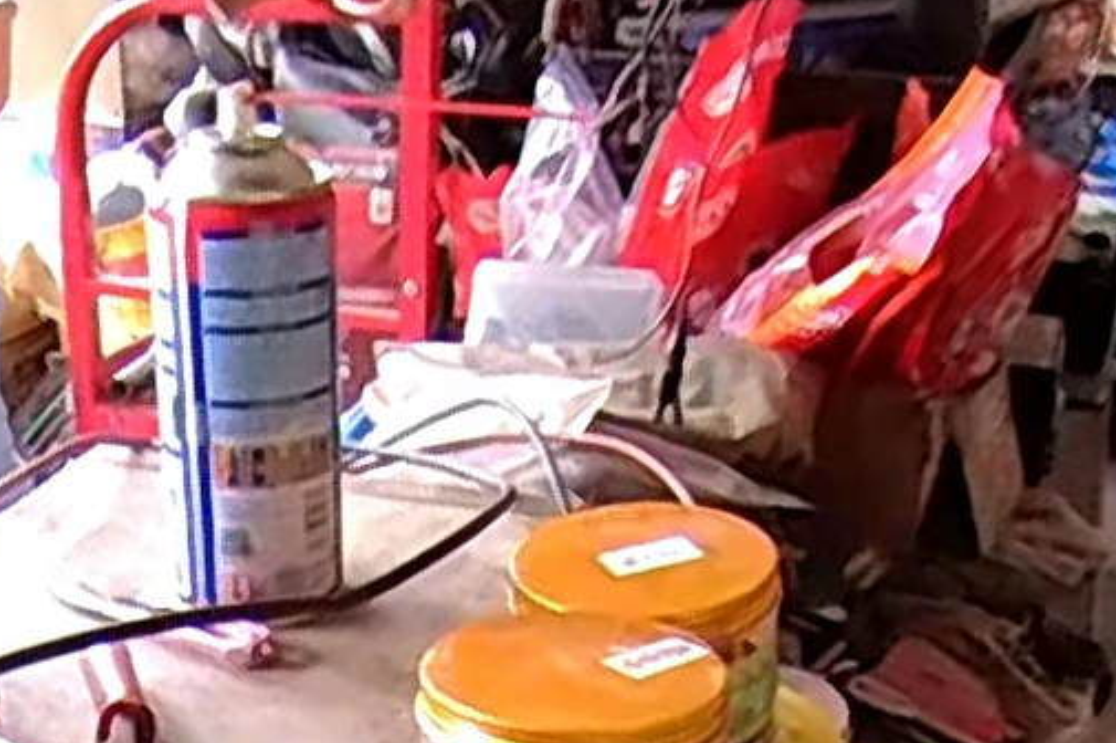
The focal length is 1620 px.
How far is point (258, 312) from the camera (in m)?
0.54
